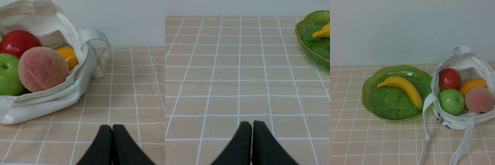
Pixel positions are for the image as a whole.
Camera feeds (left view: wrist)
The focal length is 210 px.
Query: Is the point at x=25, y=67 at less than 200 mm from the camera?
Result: No.
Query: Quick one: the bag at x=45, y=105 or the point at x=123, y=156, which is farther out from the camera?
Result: The bag at x=45, y=105.
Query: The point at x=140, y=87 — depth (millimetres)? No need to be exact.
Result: 429 mm.
